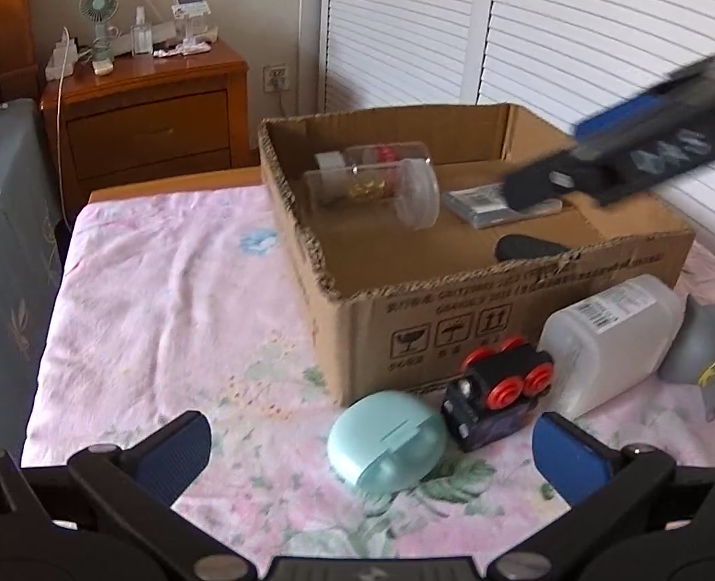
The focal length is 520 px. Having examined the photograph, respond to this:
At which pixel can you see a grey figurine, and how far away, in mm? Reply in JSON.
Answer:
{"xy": [706, 355], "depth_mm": 257}

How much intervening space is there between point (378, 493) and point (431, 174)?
21.9cm

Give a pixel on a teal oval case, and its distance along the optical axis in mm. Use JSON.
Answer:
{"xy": [385, 442], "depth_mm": 229}

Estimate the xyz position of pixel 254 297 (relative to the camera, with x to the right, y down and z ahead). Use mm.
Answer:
(-69, 5, 338)

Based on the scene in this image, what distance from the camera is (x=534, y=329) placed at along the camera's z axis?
0.279 m

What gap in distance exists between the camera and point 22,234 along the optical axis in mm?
691

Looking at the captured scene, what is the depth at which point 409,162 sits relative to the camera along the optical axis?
0.355 meters

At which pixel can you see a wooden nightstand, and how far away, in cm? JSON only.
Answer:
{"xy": [146, 123], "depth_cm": 101.8}

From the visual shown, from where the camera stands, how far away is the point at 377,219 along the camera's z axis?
15.22 inches

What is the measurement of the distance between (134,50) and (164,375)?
114.1 cm

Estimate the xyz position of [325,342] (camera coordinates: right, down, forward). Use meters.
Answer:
(-0.015, 0.025, 0.249)

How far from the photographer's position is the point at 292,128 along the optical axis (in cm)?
41.0

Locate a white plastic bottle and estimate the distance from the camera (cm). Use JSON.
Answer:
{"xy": [613, 342], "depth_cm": 23.3}

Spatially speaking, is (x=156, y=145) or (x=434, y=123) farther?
(x=156, y=145)

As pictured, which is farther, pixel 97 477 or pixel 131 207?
pixel 131 207

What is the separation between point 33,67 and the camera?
0.948 m

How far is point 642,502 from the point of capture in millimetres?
73

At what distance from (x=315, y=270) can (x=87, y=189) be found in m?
1.027

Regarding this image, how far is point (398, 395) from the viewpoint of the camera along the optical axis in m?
0.252

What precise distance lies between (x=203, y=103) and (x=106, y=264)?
2.687 ft

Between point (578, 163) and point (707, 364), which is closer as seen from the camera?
point (578, 163)

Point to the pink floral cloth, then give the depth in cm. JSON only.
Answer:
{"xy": [157, 315], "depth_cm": 31.8}
